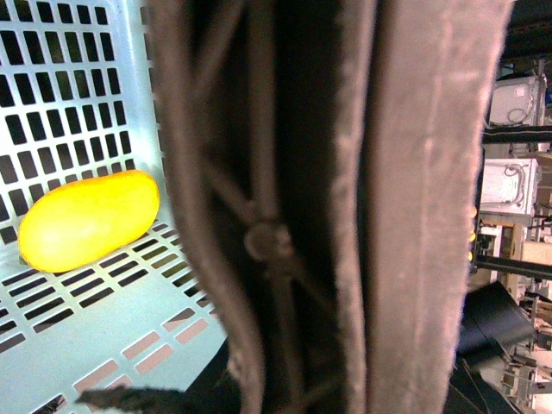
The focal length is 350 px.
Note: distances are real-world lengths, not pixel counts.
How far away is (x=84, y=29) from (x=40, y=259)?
0.172 meters

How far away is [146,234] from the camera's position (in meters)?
0.315

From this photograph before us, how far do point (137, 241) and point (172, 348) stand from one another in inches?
4.59

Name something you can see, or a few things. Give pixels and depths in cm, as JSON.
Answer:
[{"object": "yellow mango", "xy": [87, 220], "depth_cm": 25.8}]

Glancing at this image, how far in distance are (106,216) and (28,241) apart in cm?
5.3

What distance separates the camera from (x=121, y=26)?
0.271 meters

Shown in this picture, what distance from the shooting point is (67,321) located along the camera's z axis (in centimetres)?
23.1

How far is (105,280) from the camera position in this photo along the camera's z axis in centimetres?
26.5

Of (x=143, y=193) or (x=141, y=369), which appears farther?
(x=143, y=193)

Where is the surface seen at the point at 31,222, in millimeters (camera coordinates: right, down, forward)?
(-175, 8, 245)

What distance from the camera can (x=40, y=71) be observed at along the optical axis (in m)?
0.240

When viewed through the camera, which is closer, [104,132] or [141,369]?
[141,369]

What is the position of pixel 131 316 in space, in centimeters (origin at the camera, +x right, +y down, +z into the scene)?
(-10.1, 7.3, 24.1)

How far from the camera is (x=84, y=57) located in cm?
25.9

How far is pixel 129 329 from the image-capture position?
23.1 cm

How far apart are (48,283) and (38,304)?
22 mm

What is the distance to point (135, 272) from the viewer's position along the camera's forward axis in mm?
275
